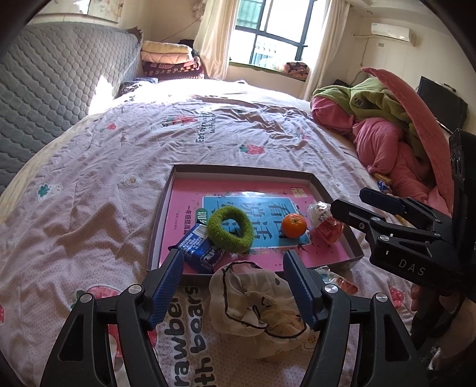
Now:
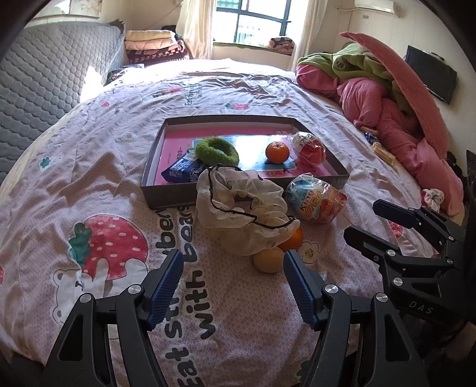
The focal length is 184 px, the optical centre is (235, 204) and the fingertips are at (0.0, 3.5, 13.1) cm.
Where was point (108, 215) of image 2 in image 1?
[111, 288]
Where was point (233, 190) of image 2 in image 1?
[248, 292]
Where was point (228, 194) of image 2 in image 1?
[242, 298]
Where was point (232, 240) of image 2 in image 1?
[243, 345]
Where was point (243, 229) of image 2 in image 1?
[255, 337]
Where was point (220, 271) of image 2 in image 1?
[227, 359]
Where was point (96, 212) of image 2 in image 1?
[98, 282]
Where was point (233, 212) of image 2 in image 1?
[247, 324]
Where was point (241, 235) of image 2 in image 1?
[252, 341]
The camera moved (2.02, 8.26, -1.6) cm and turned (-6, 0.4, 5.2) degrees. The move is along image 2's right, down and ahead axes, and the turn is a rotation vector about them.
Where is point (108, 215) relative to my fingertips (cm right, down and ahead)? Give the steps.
Match in image 1: (111, 288)
Lens distortion: too large to triangulate
Estimated depth ≈ 19.3 cm
Right of the camera ≈ -16.1 cm
Down from the camera ≈ 1.4 cm
Offset = (right, down, depth) − fingertips = (-16.1, 1.4, 19.3) − (0.0, 3.5, 13.1) = (-16.1, -2.1, 6.2) cm
Between the fingers? no
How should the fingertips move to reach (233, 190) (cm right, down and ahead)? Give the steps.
Match in image 1: (248, 292)
Lens distortion: too large to triangulate
Estimated depth ≈ 19.0 cm
Right of the camera = (x − centre x) × depth ÷ focal length = (233 − 235) × 19.0 ÷ 184 = -0.2 cm
Down from the camera = (y − centre y) × depth ÷ focal length = (190 − 204) × 19.0 ÷ 184 = -1.4 cm
Offset = (right, down, depth) − fingertips = (-0.2, -1.4, 19.0) − (0.0, 3.5, 13.1) = (-0.2, -4.9, 5.9) cm
Between the fingers? no
